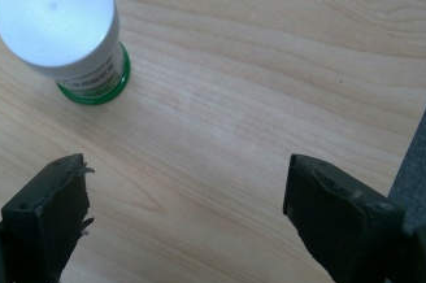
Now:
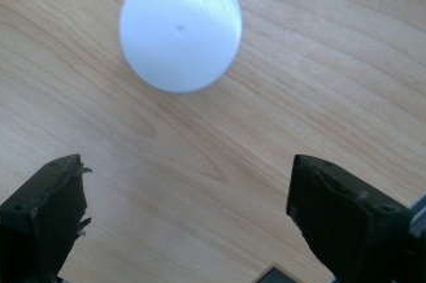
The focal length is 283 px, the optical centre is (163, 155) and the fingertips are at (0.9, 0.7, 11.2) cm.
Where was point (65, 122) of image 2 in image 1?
out of view
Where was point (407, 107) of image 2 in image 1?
[328, 107]
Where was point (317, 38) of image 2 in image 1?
[221, 53]
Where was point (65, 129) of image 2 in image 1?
out of view
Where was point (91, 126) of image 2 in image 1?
[5, 163]
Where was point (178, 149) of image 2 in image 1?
[103, 179]
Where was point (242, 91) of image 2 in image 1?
[161, 108]
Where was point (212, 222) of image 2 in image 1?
[155, 269]
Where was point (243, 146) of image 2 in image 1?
[174, 166]
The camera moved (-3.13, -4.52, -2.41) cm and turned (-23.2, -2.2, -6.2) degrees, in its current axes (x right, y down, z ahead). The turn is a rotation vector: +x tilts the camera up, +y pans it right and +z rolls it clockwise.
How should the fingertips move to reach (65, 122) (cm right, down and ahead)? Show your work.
In image 1: out of view, so can't triangulate
Estimated depth ~ 15.9 cm
Right of the camera = (x - centre x) * depth / focal length = (65 - 163) * 15.9 / 283 = -5.5 cm
Down from the camera = (y - centre y) * depth / focal length = (122 - 155) * 15.9 / 283 = -1.9 cm
Offset = (right, down, depth) - fingertips = (-5.5, -1.9, 15.9) - (0.9, 0.7, 11.2) = (-6.4, -2.6, 4.7) cm
Is that point where the fingertips would close? no
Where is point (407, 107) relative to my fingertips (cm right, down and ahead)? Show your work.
In image 1: (328, 107)
Lens distortion: small
Corrected for the turn = (328, 107) rotated by (23.2, 2.2, 6.2) degrees = (383, -6)
Shift in y = -6 - 107 = -113 px
Pixels from centre = -6 - 155 = -161 px
Depth = (focal length * move down - pixels from centre * move ahead) / shift = (283 * (-4.52) - (-161) * (-2.41)) / (-113) = (-1279.16 - 388.01) / (-113) = -1667.17 / (-113) = 14.8 cm
Right of the camera ~ 12.9 cm
Down from the camera ~ -2.6 cm
Offset = (right, down, depth) - fingertips = (12.9, -2.6, 14.8) - (0.9, 0.7, 11.2) = (12.0, -3.3, 3.6) cm
Is that point where the fingertips would close? no
